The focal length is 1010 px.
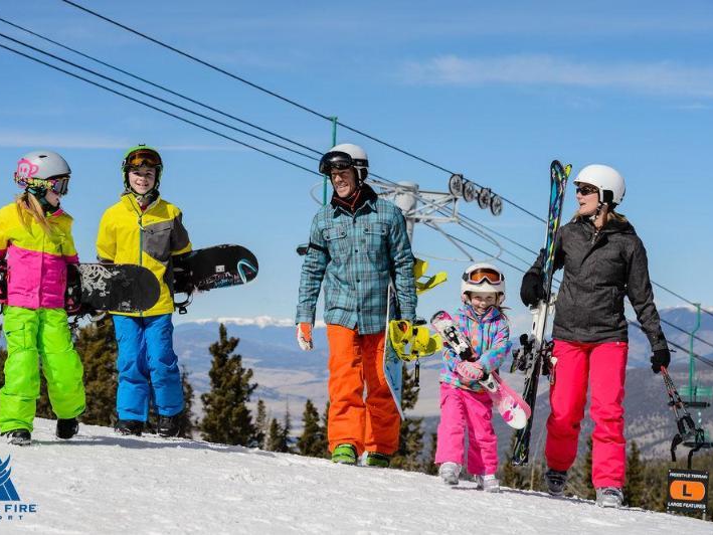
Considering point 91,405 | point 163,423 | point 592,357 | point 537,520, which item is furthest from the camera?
point 91,405

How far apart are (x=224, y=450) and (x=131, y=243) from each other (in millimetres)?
1921

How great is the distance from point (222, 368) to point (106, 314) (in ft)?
200

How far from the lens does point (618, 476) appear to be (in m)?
7.59

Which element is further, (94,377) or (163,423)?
(94,377)

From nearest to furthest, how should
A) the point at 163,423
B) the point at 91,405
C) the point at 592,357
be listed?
1. the point at 592,357
2. the point at 163,423
3. the point at 91,405

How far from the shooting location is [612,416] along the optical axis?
7.49 m

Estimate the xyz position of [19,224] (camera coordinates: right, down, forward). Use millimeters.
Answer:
(-2484, -315, 7419)

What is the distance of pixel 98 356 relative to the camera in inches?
2568

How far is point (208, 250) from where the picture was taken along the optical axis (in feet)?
30.1

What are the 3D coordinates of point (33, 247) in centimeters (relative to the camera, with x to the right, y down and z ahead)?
(-238, -14, 744)

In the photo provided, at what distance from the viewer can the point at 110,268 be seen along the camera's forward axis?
8216mm

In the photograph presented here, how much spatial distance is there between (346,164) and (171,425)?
9.27 feet

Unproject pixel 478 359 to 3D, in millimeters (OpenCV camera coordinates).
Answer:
(882, 667, 7356)

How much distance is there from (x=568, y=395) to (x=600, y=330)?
0.54 metres

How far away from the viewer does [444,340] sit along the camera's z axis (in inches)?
292

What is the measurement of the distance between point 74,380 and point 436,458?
2751 millimetres

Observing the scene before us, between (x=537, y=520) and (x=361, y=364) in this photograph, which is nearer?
(x=537, y=520)

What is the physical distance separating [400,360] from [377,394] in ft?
1.10

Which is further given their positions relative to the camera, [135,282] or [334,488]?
[135,282]

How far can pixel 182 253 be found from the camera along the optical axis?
8.70 meters

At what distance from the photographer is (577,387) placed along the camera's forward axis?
7.62 meters

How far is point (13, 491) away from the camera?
223 inches
